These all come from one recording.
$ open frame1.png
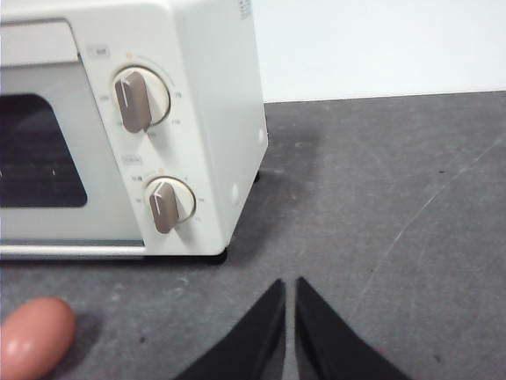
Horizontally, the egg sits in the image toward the left.
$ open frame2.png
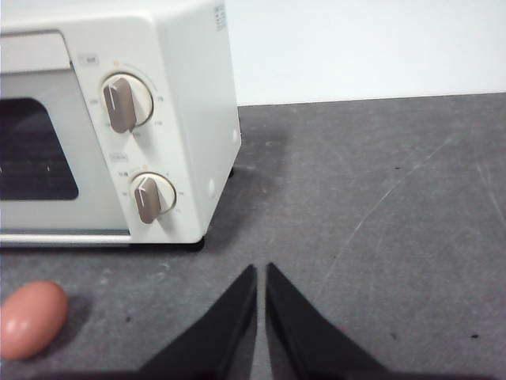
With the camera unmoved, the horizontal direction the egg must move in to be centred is right.
